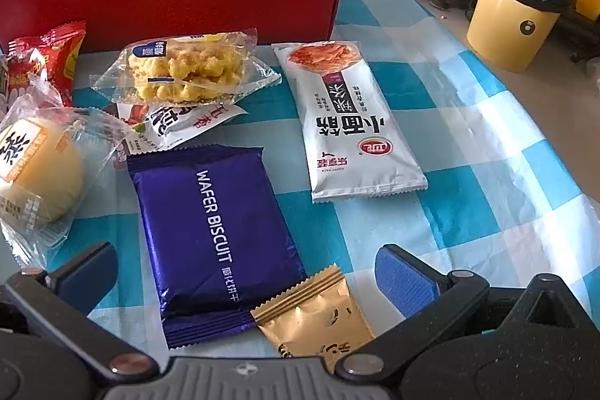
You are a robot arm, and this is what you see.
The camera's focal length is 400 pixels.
**Reading across the image the way English is read, which one comes later, the gold sachet at (311, 317) or the purple wafer biscuit pack?**
the gold sachet

**For a vector drawn from the long white noodle-snack packet at (355, 125) to the purple wafer biscuit pack in image coordinates, does its horizontal component point left or right?**
left

**If this image loads line by line from the bottom up, which of the gold sachet at (311, 317) or the purple wafer biscuit pack appears on screen first?**
the gold sachet

**If y counts upward from the bottom of the image, does min(y of the gold sachet at (311, 317), y of the small white packet at (184, 119)) equal the y of the gold sachet at (311, 317)?**
yes

